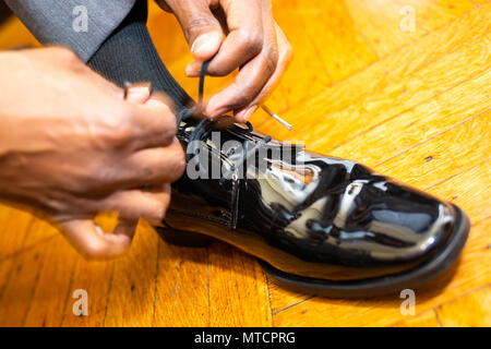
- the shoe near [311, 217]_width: 0.114 m.
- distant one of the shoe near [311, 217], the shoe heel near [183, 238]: The shoe heel.
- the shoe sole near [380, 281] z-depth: 0.418 m.
